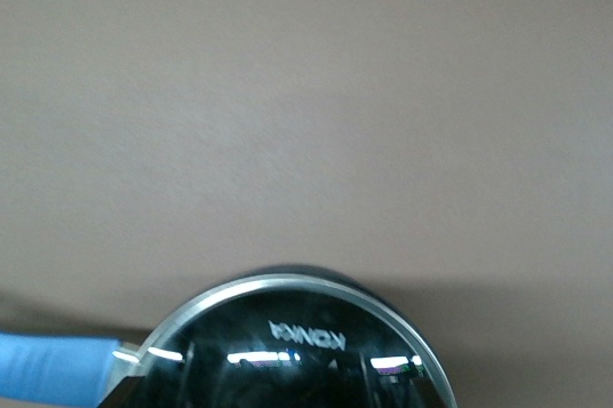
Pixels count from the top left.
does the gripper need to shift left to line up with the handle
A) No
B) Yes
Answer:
B) Yes
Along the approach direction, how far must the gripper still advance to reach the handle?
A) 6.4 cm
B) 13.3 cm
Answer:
A) 6.4 cm
